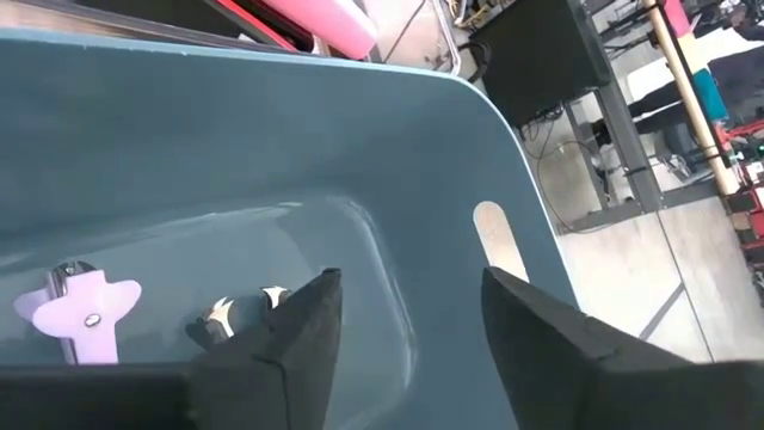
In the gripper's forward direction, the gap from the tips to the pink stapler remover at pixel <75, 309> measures 0.8 inches.
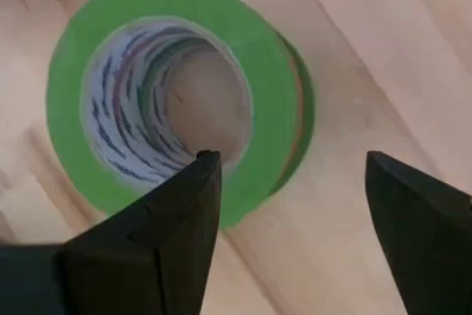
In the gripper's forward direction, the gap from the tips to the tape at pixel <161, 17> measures 2.8 inches.
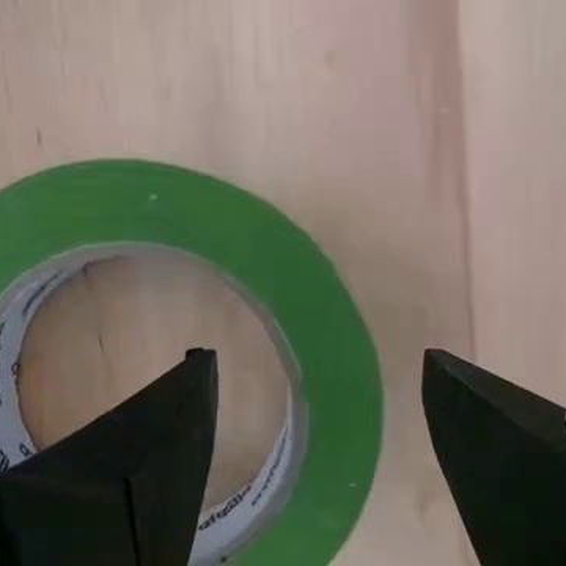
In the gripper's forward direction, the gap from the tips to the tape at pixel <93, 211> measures 0.4 inches.
